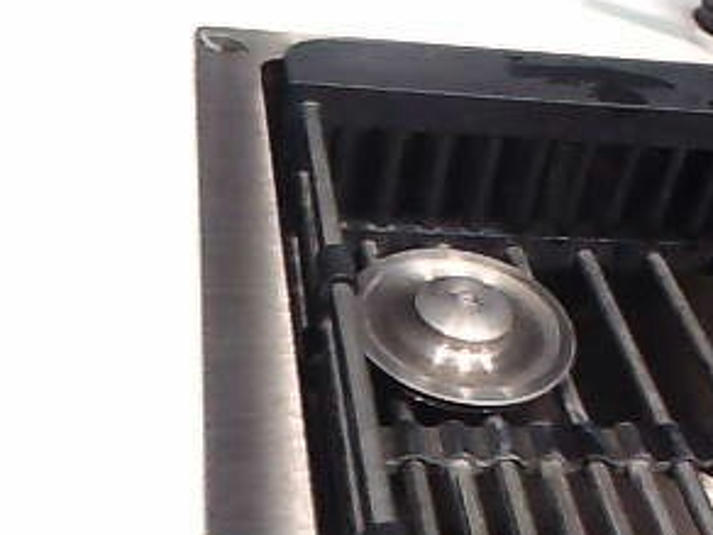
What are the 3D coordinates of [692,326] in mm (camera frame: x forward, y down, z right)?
(441, 24, 135)

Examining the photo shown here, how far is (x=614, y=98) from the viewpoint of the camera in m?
0.43

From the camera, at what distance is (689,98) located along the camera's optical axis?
1.459ft

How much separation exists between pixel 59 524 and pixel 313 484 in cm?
5.7

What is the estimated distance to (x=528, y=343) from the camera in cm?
40.3

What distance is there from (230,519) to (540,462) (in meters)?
0.15

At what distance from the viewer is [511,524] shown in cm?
35.4

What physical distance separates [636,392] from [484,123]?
0.12 m

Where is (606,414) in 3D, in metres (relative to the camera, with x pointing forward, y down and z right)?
(0.409, 0.054, 0.093)

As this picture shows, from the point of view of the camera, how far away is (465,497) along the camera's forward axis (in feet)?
1.18

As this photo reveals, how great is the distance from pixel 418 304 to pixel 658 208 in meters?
0.13

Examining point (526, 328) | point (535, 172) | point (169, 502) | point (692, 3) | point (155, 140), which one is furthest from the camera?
point (692, 3)

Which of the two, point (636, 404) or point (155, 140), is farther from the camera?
point (636, 404)

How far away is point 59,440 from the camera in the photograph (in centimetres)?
26.1

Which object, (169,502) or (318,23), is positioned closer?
(169,502)

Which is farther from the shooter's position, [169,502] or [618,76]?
[618,76]

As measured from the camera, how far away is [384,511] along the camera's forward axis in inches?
10.50

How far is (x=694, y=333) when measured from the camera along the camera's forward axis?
439 millimetres

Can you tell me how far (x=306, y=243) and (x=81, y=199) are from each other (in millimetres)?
73

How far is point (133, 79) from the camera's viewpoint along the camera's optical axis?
0.40 m

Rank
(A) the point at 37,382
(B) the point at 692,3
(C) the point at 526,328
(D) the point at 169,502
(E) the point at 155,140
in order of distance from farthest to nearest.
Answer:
1. (B) the point at 692,3
2. (C) the point at 526,328
3. (E) the point at 155,140
4. (A) the point at 37,382
5. (D) the point at 169,502

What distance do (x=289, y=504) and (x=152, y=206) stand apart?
12.2cm

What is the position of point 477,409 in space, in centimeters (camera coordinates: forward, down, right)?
(37.9, 4.8, 4.1)
